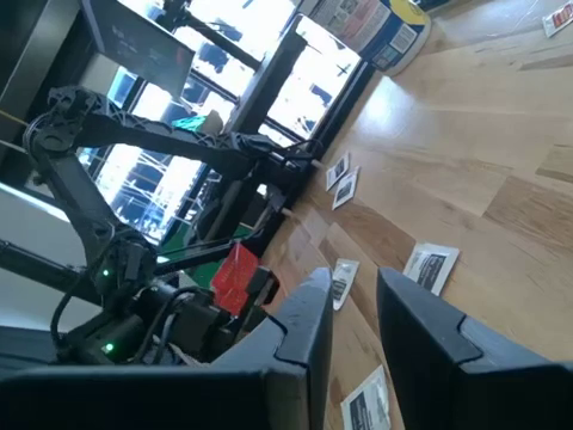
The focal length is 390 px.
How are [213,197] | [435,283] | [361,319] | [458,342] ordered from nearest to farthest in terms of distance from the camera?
[458,342], [435,283], [361,319], [213,197]

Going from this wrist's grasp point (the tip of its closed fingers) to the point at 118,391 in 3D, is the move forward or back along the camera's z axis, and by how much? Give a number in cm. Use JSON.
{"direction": "back", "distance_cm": 7.0}

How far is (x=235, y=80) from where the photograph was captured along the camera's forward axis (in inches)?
128.75

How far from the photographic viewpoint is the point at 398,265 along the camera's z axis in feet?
1.171

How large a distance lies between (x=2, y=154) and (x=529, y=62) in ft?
9.614

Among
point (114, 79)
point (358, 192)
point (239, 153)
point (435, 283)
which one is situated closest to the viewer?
point (435, 283)

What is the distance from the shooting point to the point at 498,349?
59 mm

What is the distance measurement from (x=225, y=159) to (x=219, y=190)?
0.427 metres

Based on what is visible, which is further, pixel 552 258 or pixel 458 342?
pixel 552 258

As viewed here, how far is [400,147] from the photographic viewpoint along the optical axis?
1.535ft

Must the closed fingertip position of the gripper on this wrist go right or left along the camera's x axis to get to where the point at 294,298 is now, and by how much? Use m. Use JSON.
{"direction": "left", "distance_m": 0.018}

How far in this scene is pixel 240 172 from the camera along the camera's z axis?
2.380 feet

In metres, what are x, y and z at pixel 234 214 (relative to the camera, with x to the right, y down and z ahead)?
(-0.133, -0.001, 1.039)

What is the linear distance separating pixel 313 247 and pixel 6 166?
105.68 inches

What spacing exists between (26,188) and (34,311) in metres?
0.816

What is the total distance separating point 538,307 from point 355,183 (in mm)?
344

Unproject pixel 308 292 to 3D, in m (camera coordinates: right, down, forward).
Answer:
(0.005, 0.017, 0.088)

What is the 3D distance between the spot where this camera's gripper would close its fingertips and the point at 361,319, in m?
0.277

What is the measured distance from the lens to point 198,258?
0.814 meters

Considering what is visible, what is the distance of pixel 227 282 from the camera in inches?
26.76

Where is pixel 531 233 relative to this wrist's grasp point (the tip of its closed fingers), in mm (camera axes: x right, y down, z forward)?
(140, -7, 132)

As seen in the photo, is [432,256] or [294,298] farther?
[432,256]

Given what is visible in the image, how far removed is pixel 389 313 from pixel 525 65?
0.341 metres

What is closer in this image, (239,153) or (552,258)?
(552,258)

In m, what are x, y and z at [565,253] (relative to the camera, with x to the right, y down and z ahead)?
(0.163, 0.023, 0.213)

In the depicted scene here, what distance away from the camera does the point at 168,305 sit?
44.2cm

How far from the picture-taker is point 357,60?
75.7cm
